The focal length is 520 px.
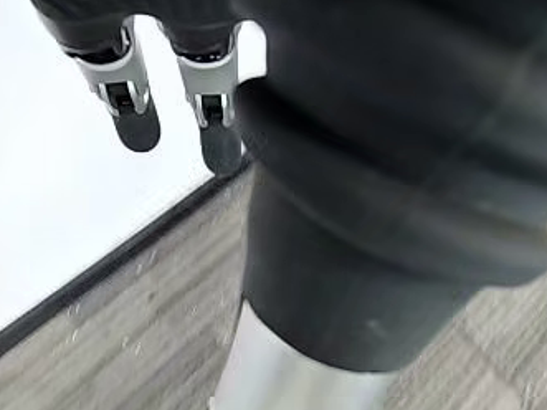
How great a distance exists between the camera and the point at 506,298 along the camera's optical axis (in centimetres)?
71.0

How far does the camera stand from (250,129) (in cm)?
7.2

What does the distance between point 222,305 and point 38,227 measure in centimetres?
22.3

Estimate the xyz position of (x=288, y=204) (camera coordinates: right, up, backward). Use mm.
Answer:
(2, 0, -71)

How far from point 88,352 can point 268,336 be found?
514 millimetres

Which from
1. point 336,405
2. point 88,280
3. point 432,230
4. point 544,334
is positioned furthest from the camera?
point 544,334

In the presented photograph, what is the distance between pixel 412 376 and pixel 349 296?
23.89 inches

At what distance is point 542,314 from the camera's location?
2.350ft

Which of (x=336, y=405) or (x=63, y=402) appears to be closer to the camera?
(x=336, y=405)

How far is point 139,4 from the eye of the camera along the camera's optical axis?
9.7 cm

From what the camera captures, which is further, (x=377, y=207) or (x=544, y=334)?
(x=544, y=334)

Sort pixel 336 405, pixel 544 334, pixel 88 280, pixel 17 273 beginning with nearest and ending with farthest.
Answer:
pixel 336 405 < pixel 17 273 < pixel 88 280 < pixel 544 334

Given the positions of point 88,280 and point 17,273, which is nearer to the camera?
point 17,273

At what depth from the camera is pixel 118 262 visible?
0.576 m

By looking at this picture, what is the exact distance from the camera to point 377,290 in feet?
0.232

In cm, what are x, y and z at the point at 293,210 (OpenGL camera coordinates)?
(0.3, -0.1, -7.1)

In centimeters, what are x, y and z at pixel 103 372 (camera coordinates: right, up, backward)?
(-18.4, -17.9, -53.1)

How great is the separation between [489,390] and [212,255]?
393mm

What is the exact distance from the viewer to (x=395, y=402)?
60.1cm

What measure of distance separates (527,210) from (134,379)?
0.541m

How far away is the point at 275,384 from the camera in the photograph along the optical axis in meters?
0.085

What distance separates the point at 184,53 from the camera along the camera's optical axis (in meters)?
0.140
